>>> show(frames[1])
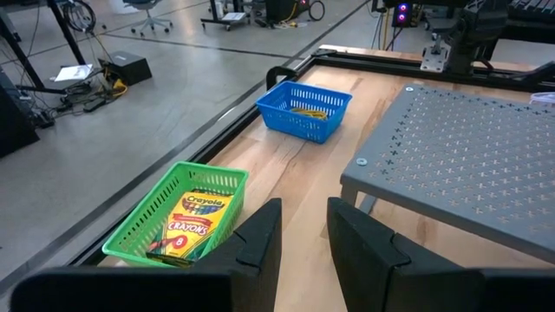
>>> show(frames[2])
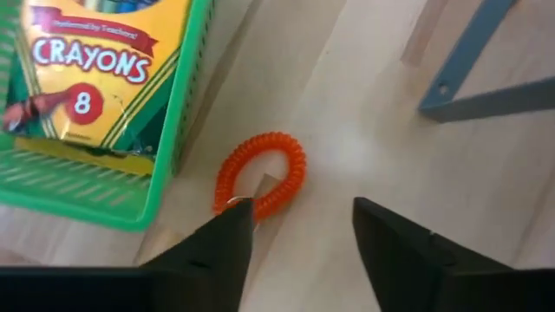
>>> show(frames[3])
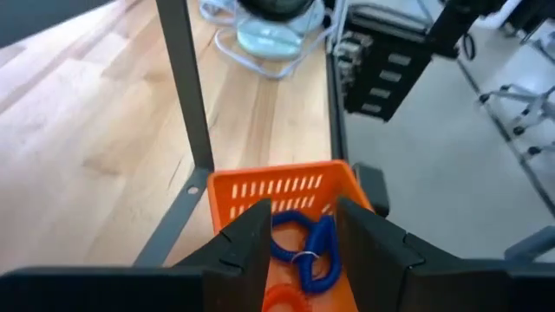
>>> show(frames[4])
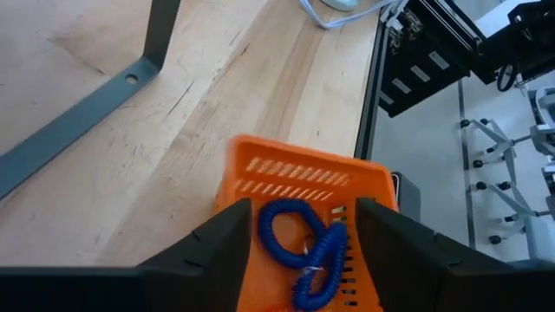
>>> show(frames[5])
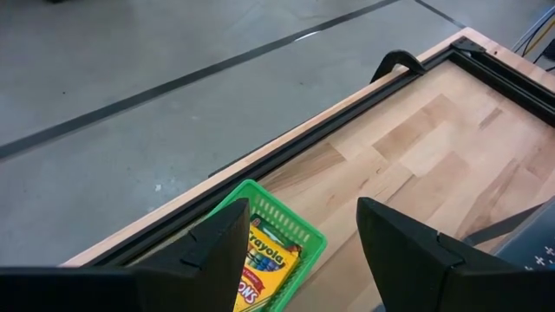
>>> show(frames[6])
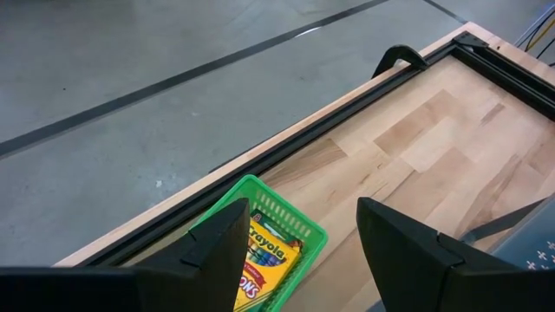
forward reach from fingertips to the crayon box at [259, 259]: 14.0 centimeters
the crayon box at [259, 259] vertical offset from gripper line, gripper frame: down by 14.2 centimeters
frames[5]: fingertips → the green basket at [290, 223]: 20.4 centimeters
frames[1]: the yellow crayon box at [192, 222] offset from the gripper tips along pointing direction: 19.7 centimeters
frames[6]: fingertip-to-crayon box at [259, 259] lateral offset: left by 3.1 centimeters
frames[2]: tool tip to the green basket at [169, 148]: 5.8 centimeters
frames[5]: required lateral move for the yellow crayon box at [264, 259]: left
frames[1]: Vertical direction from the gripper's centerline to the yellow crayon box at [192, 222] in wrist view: down
